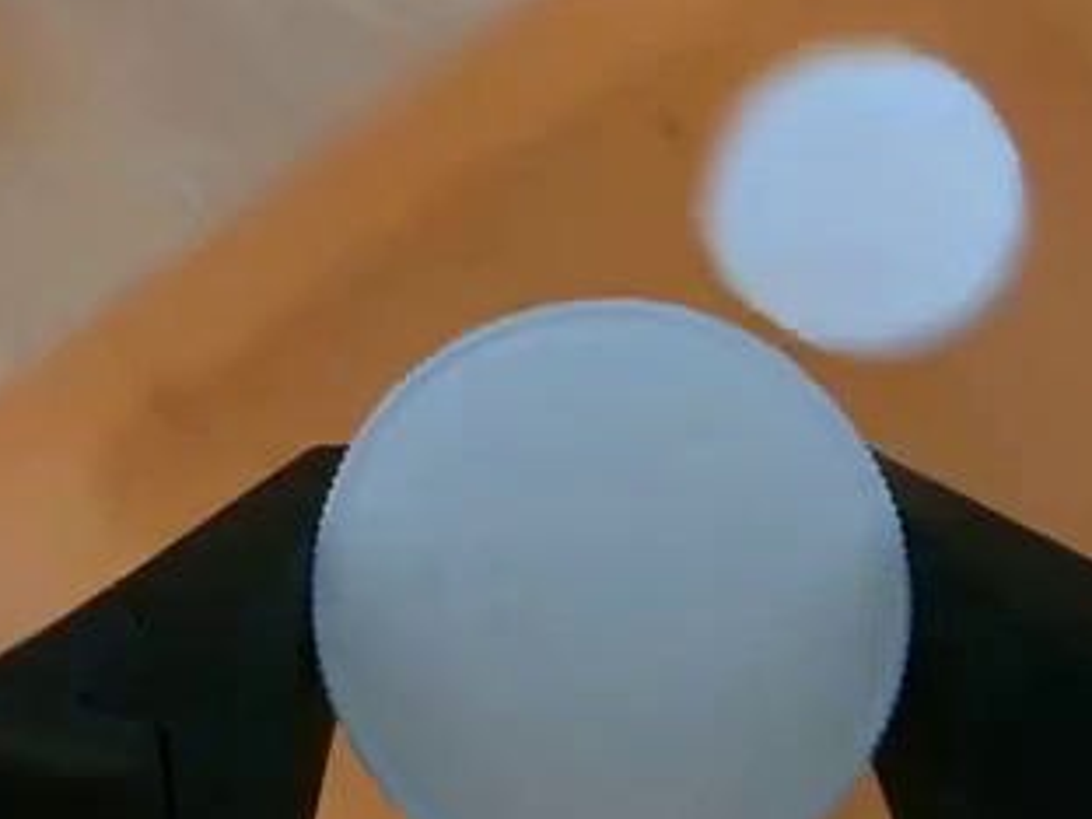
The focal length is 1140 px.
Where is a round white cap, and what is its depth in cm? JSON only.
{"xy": [862, 215], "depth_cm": 16.4}
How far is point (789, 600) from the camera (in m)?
0.081
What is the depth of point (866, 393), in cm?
22.9
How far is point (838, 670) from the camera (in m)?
0.081
